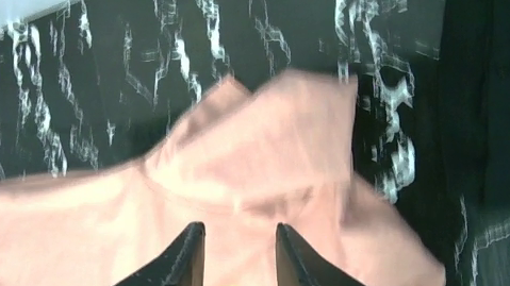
- Is the gripper going to be short of the pink cloth located at 247,163 even after moving 280 mm in the direction it points? True or false?
- False.
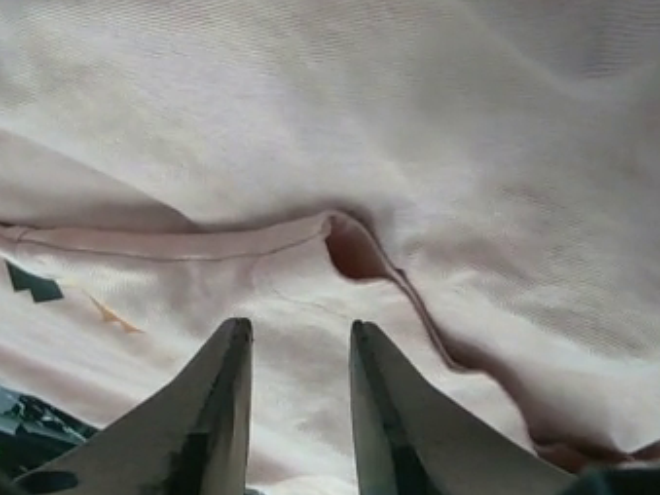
- Is the gripper going to be short of the pink cloth located at 476,53 even after moving 50 mm in the direction it points? True or false?
- False.
